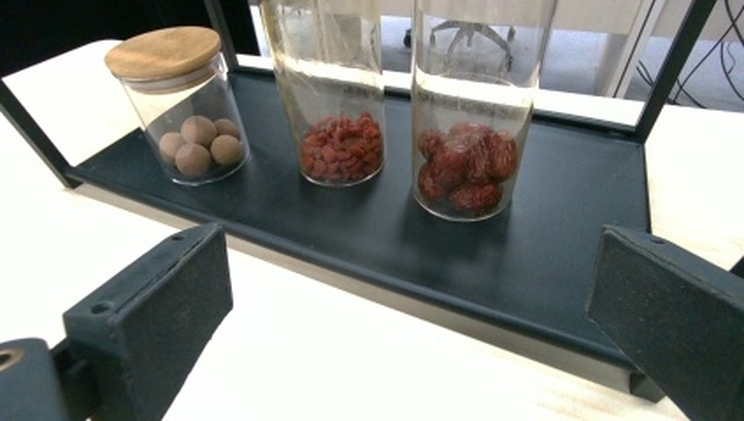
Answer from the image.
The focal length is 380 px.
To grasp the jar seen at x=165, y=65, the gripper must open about 5.8 centimeters.
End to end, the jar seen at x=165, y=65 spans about 10.3 centimeters.
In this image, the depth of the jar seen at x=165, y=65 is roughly 21.5 centimeters.
